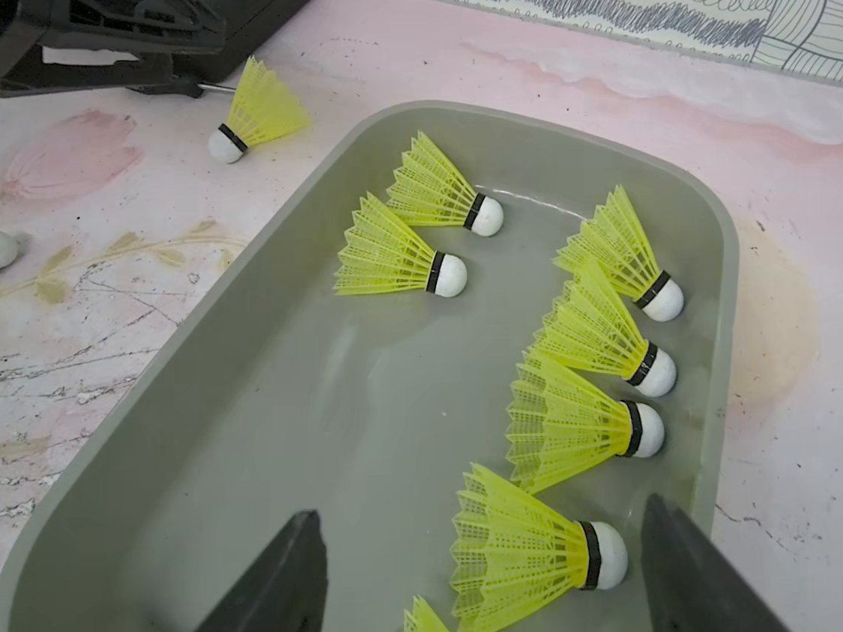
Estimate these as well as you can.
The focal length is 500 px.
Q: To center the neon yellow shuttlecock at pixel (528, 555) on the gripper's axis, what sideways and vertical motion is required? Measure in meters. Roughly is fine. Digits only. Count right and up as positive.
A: 0.02, -0.11
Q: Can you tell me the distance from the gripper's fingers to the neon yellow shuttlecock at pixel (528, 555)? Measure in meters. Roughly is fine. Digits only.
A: 0.13
